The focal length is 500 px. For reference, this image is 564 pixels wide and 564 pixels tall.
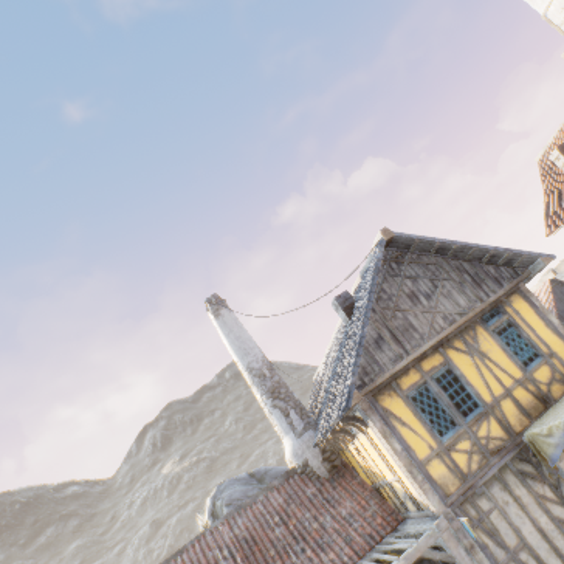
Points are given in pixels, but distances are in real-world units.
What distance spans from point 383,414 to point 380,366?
3.59 ft

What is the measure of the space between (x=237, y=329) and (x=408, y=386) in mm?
7241

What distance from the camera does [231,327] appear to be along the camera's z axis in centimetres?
1734

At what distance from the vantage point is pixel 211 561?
13.9 m

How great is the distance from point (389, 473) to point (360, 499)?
228cm

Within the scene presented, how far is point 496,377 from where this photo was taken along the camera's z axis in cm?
1195

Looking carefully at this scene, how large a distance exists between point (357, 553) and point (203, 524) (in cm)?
1218

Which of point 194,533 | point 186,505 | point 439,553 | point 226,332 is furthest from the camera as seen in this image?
point 186,505

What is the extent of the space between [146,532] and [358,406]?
7740cm

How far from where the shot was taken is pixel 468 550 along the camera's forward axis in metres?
10.3

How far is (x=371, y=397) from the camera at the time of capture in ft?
37.9

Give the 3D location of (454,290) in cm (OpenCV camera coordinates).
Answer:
(460, 23, 1271)

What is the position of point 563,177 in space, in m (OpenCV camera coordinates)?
(11.07, -4.09, 18.47)

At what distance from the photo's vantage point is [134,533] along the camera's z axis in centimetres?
8191

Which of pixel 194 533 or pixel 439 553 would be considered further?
pixel 194 533

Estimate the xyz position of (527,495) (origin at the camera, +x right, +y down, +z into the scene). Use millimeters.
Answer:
(5577, 4799, 10829)

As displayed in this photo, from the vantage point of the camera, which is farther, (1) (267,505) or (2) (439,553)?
(1) (267,505)

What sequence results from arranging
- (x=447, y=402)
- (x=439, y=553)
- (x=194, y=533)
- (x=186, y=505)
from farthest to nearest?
(x=186, y=505) > (x=194, y=533) > (x=447, y=402) > (x=439, y=553)

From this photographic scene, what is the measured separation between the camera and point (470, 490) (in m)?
10.8

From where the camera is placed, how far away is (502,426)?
11408 millimetres

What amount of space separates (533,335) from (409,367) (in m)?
3.63

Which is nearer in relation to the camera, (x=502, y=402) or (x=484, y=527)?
(x=484, y=527)

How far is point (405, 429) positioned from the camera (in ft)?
37.0
